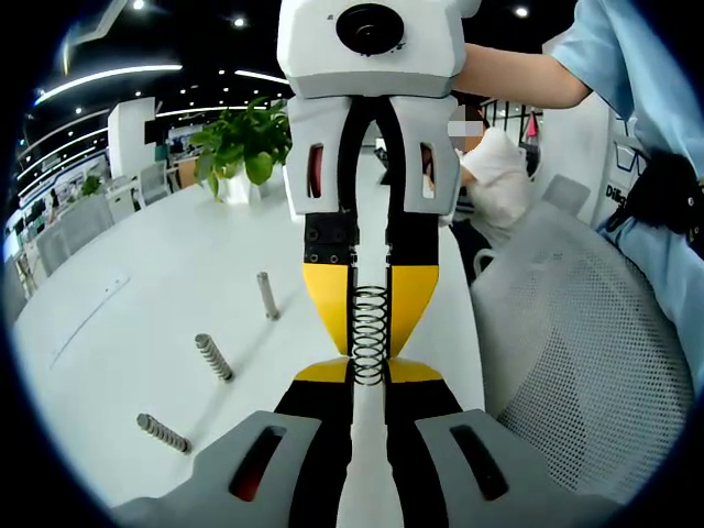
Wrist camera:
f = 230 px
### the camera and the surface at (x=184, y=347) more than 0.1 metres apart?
Yep

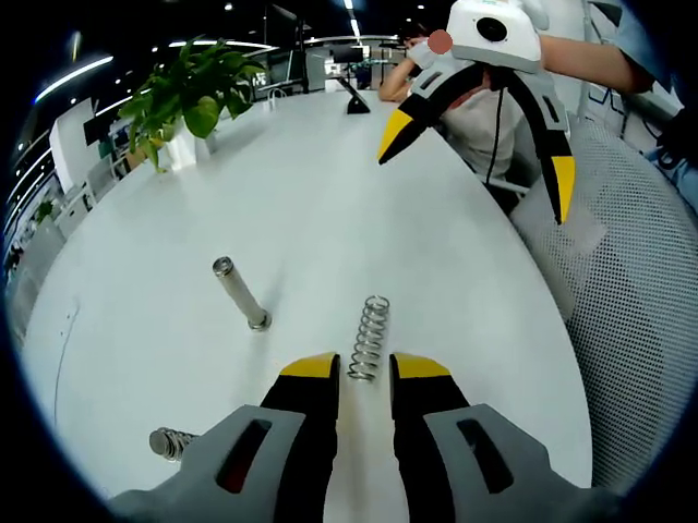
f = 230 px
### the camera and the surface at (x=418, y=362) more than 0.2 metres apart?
Nope

